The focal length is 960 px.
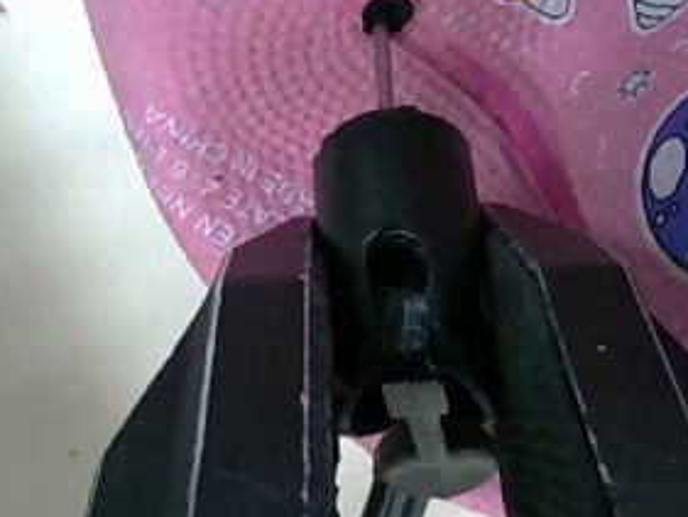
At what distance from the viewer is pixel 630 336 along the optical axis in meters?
0.074

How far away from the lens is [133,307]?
19.5cm

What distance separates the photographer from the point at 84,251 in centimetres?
19.7

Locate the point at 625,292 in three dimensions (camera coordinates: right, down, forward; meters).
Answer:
(0.023, 0.003, 0.079)

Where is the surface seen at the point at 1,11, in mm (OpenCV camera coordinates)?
(-76, -55, 206)

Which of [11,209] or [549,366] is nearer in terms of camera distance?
[549,366]

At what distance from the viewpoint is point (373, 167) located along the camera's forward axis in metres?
0.097

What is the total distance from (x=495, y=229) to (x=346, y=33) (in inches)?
1.47

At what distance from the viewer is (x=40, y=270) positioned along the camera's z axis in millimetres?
196

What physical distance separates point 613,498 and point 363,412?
34 mm

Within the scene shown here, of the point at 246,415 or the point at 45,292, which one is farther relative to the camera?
the point at 45,292

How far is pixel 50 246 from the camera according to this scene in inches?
7.77

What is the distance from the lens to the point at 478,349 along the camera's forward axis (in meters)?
0.090

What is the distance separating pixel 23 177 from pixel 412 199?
0.130 metres

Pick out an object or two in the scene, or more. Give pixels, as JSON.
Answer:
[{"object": "black needle fitting", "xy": [395, 189]}]

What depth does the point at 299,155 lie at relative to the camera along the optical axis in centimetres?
12.2
